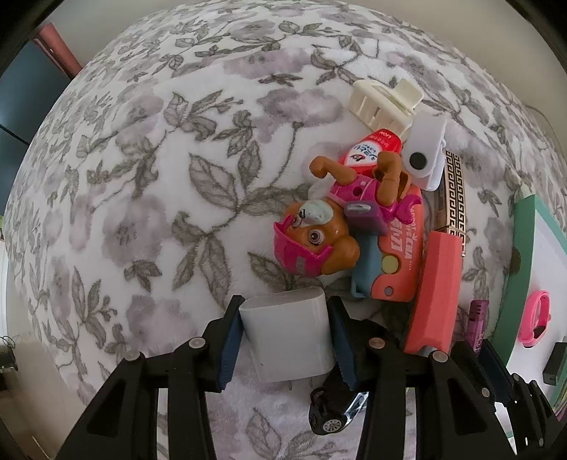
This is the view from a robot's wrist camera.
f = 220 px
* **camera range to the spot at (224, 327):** 8.5 centimeters
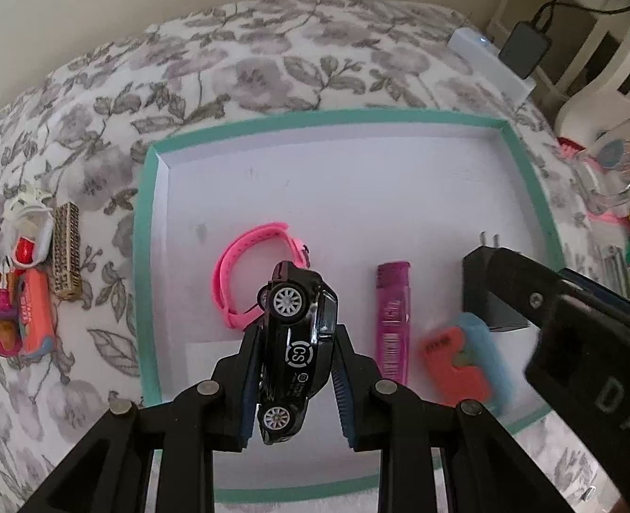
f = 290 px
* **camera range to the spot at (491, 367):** 13.3 centimeters
